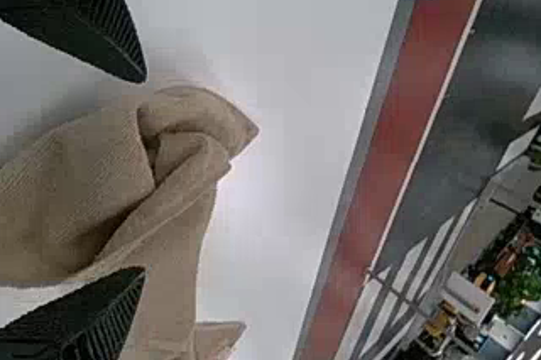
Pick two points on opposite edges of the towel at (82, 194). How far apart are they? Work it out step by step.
Physical size ≈ 17.6 cm
Edges: (0, 169), (203, 231)
Size in pixels = √((203 − 0)² + (231 − 169)²) = 212 px
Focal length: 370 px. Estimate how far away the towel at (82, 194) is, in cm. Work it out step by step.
Distance = focal length × physical size / size in pixels = 370 × 17.6 / 212 = 30.7 cm
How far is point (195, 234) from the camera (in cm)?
37.1
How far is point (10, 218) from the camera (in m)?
0.26
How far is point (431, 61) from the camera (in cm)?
251.3
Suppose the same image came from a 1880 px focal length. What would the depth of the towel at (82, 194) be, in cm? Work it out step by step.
Distance = focal length × physical size / size in pixels = 1880 × 17.6 / 212 = 156.1 cm
